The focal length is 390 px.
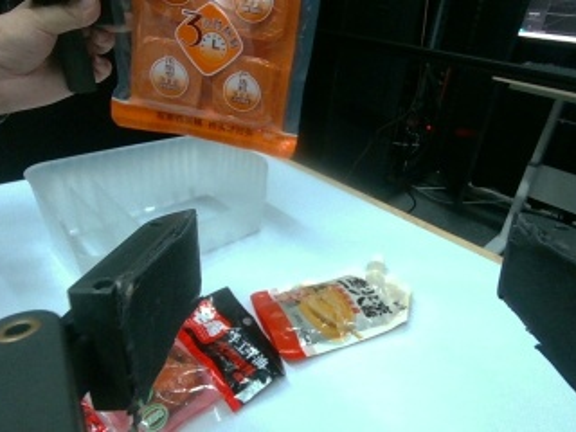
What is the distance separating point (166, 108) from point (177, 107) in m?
0.010

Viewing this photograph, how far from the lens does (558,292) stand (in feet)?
0.239

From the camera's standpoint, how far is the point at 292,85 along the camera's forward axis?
364mm

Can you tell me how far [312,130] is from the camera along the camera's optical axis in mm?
1769

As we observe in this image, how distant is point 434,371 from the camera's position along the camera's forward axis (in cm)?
33.7

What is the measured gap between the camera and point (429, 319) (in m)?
0.392

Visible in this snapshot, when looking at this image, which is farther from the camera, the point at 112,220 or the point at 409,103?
the point at 409,103

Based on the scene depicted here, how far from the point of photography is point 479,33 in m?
1.821

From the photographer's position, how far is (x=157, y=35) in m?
0.350

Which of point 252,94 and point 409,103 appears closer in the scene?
point 252,94

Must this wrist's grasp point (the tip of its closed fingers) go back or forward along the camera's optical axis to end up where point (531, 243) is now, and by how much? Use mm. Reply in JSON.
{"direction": "back", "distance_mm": 32}

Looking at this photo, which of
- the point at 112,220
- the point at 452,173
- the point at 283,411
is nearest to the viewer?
the point at 283,411

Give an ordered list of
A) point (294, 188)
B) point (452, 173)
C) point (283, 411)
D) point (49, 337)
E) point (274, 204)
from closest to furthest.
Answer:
point (49, 337)
point (283, 411)
point (274, 204)
point (294, 188)
point (452, 173)

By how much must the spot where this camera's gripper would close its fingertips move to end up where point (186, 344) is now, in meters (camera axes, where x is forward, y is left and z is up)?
(0.214, 0.098, -0.099)

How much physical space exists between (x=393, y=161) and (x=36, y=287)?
5.569ft

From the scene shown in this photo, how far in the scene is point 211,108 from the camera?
0.377 m

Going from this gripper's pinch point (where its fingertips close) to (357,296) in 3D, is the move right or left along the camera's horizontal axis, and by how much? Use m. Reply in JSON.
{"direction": "right", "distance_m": 0.055}

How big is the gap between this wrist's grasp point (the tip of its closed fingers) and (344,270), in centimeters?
34.7

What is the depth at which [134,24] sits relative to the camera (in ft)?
1.144

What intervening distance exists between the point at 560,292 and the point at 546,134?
167.6 centimetres

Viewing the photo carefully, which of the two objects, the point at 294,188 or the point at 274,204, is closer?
the point at 274,204

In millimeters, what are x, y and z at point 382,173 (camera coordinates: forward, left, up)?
(1786, -438, 196)

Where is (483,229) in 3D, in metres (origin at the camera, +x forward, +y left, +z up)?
(1.788, -0.920, -0.063)

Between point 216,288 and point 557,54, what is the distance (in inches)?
60.41

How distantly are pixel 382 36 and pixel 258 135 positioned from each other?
130.1 centimetres

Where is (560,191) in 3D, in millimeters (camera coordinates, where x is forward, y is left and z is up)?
(1513, -1104, 99)

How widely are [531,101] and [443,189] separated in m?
0.606
